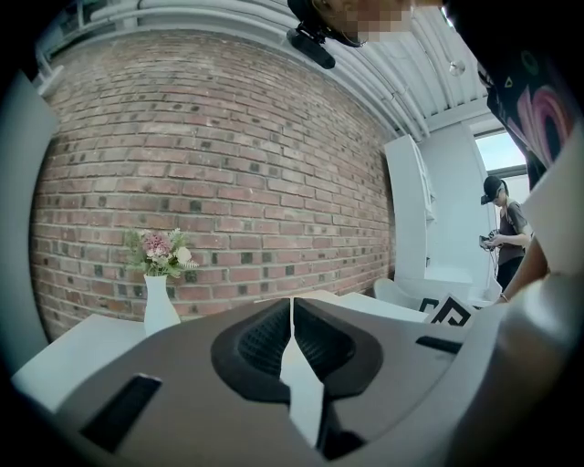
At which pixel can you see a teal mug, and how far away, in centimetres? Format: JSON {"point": null, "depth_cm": null}
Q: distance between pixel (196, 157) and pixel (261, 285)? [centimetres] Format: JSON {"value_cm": 55.0}
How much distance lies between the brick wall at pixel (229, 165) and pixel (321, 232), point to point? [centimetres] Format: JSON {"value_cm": 51.2}
